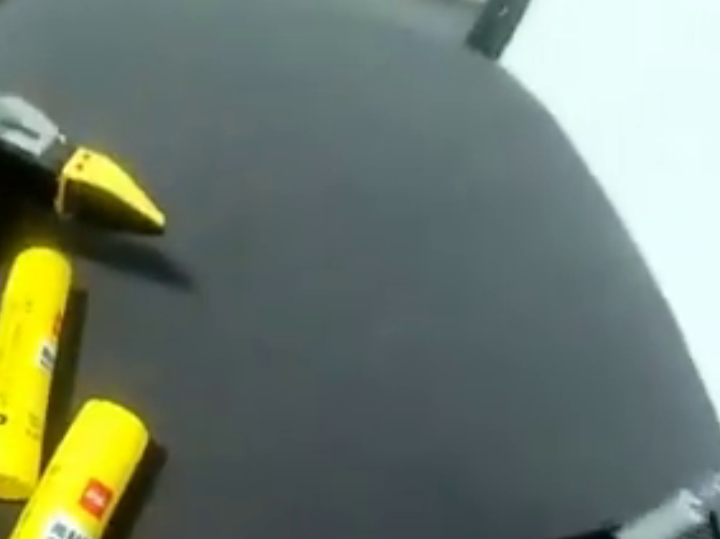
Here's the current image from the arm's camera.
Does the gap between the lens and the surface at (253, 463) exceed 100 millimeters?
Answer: yes
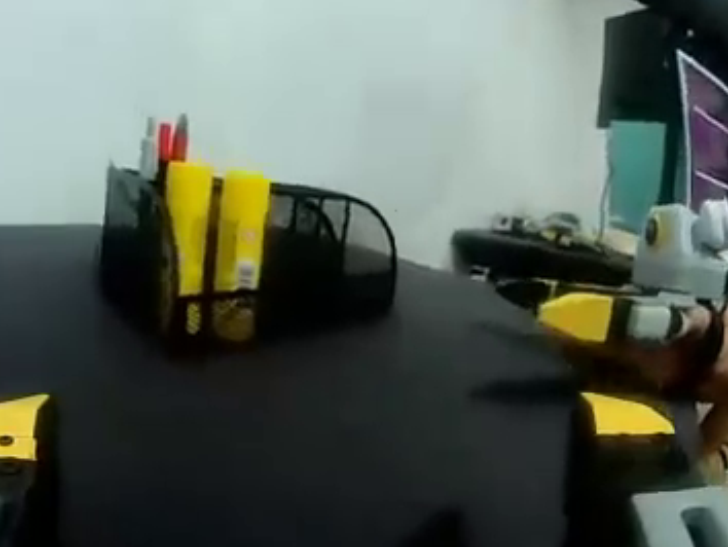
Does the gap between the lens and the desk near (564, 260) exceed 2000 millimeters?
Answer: no
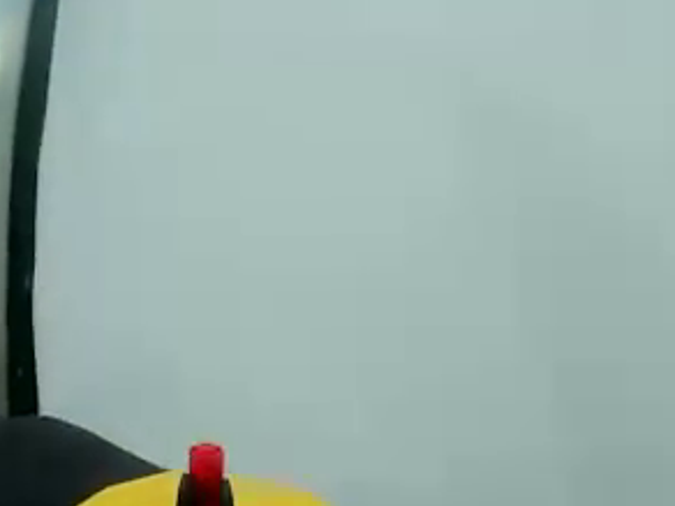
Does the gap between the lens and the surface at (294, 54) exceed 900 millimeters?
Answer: no
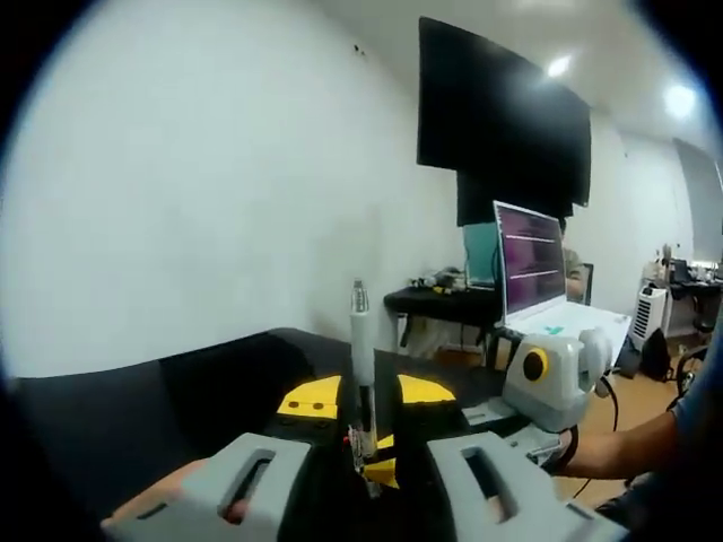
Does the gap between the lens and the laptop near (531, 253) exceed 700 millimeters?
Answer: no
